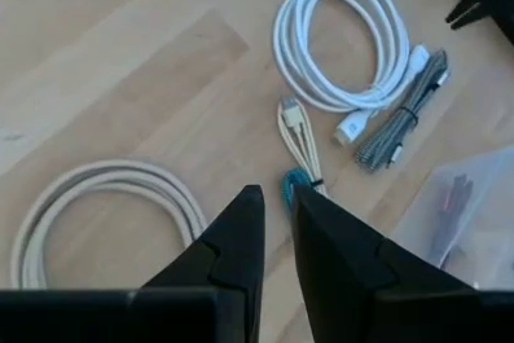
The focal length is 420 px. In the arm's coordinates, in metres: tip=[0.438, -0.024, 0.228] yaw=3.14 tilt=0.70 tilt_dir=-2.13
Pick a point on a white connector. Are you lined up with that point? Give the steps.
White connector: at (352, 126)
Where the gripper would land if it went straight down: (128, 216)
Error right in the picture ≈ 0.196 m
Error up in the picture ≈ 0.081 m
Picture right, in the arm's axes = (cos(yaw), sin(yaw)) = (cos(3.14), sin(3.14)) = (-1.000, 0.002)
Picture up, in the arm's axes = (-sin(yaw), cos(yaw)) = (-0.002, -1.000)
Move = error right × picture right + error up × picture up = 0.196 × (-1.000, 0.002) + 0.081 × (-0.002, -1.000) = (-0.196, -0.081) m
New position = tip + move = (0.438, -0.024) + (-0.196, -0.081) = (0.242, -0.105) m
Distance to move = √((-0.196)² + (-0.081)²) = 0.212 m
Lined up (within 0.02 m)? 0.212 ≥ 0.02, so no
